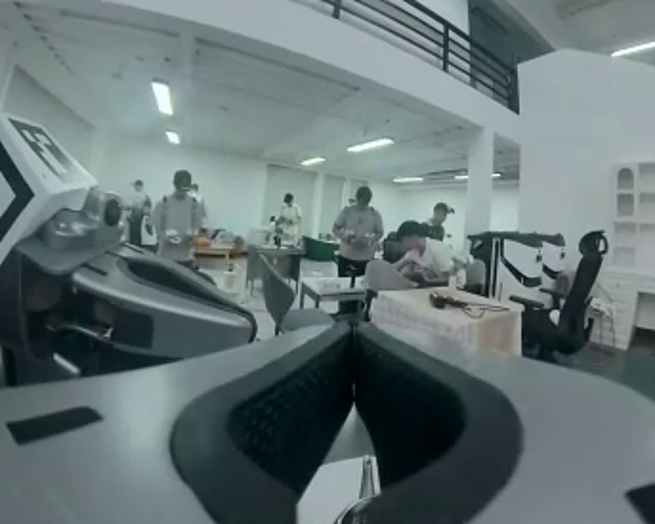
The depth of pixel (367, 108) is 11.8 feet.
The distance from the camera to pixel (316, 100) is 11.4 feet.
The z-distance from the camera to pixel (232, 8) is 5.8 feet.
